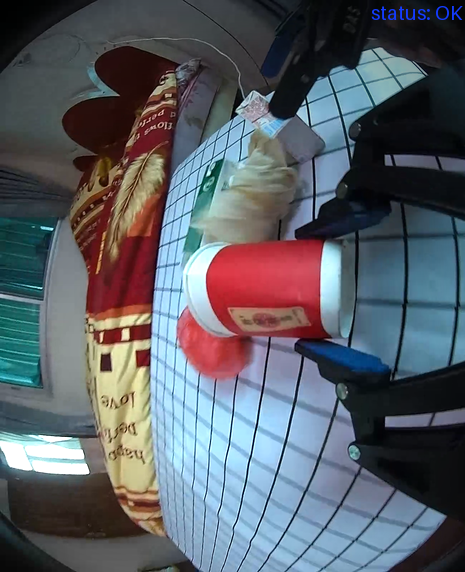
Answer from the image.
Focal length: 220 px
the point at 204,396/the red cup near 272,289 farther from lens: the point at 204,396
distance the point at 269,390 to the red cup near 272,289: 13.4 centimeters
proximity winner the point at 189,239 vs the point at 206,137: the point at 189,239
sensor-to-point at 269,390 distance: 19.4 centimeters
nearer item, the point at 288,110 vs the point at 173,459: the point at 288,110
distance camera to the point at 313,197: 17.7 centimeters
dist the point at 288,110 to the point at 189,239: 16.5 centimeters
